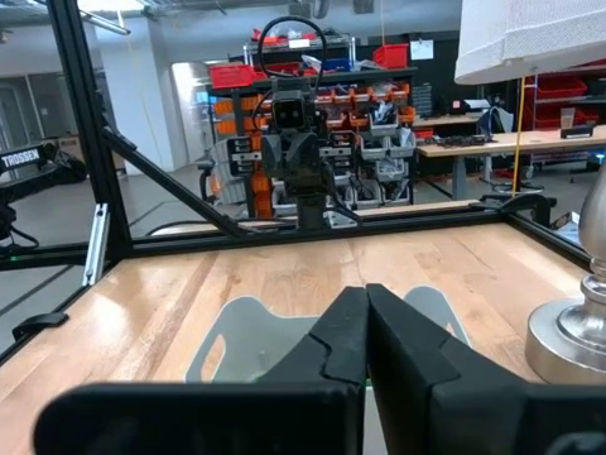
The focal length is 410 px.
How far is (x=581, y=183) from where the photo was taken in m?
3.66

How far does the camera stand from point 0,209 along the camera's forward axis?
0.75 m

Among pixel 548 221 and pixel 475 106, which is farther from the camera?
pixel 475 106

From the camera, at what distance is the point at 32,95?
4.64 metres

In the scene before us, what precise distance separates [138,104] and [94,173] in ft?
15.60

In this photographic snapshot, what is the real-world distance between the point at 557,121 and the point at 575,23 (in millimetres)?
3356

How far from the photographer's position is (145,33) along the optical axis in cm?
475.4

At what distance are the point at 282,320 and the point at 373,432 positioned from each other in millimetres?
137

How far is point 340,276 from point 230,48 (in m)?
4.82

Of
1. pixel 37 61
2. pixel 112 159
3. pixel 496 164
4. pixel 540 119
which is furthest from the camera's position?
pixel 37 61

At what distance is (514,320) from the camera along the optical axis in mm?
433

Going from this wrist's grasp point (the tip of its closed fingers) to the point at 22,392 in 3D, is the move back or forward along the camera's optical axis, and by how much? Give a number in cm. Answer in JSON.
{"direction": "forward", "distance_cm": 29.7}

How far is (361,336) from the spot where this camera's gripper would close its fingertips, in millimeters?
35

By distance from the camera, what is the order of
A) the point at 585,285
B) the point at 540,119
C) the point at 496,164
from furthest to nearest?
the point at 496,164, the point at 540,119, the point at 585,285

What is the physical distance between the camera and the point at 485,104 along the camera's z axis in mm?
3536

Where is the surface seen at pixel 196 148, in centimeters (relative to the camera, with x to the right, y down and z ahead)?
(-135.5, -100.9, 529.4)

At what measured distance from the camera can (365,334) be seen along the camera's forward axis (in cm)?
7.7

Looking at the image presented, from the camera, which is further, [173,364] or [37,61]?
[37,61]

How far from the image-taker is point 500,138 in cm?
245.7

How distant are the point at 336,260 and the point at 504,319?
272 millimetres

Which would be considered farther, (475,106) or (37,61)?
(37,61)

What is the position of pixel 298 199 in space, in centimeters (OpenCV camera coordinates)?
(-0.7, -5.2, 74.4)

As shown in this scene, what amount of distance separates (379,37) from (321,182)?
164.73 inches

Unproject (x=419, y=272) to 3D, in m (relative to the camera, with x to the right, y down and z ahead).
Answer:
(0.167, 0.064, 0.573)

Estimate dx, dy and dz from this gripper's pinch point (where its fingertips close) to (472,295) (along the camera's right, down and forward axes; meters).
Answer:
(0.195, 0.065, 0.386)

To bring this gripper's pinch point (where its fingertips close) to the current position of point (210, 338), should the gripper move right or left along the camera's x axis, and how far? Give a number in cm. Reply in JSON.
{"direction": "left", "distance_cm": 9.2}

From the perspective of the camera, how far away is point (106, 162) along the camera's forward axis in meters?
0.70
